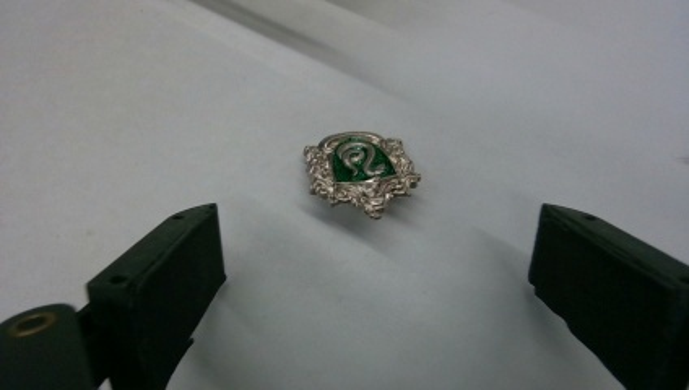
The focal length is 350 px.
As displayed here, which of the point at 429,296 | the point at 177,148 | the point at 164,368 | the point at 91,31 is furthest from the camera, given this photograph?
the point at 91,31

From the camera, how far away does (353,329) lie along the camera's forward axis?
96 mm

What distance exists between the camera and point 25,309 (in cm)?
9.7

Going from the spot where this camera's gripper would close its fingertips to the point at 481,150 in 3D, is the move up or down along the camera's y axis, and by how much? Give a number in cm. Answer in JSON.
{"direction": "up", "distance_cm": 2.2}

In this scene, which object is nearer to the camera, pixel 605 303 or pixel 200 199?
pixel 605 303

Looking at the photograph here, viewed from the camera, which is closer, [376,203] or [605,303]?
[605,303]

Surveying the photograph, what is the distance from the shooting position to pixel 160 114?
0.418 feet

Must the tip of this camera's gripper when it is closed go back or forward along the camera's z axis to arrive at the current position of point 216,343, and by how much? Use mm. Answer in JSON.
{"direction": "back", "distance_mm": 19}

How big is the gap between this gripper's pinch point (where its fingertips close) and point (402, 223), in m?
0.010

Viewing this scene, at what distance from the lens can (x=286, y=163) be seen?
0.119 meters

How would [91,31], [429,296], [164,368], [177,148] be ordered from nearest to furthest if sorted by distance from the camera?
[164,368], [429,296], [177,148], [91,31]

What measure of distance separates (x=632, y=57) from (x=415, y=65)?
0.298 ft

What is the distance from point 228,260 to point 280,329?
2.5 cm

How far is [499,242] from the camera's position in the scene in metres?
0.107

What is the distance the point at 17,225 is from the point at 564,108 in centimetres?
18.9

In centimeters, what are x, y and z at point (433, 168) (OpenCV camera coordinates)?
(3.0, -0.9, 11.9)

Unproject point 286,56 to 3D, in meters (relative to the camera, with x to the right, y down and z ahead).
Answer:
(-0.023, -0.055, 0.141)

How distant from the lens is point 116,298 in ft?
0.175

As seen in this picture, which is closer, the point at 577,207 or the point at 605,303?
the point at 605,303

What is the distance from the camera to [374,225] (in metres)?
0.109

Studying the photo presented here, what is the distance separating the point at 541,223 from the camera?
8.1cm

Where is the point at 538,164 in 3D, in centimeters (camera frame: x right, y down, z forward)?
(6.7, -1.0, 12.0)

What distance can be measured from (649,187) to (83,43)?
0.218m

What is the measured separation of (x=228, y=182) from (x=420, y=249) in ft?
0.211

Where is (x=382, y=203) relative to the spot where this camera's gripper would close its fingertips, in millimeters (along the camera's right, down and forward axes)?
(2, -4, -11)

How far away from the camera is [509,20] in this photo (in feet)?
0.504

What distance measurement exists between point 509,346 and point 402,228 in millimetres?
43
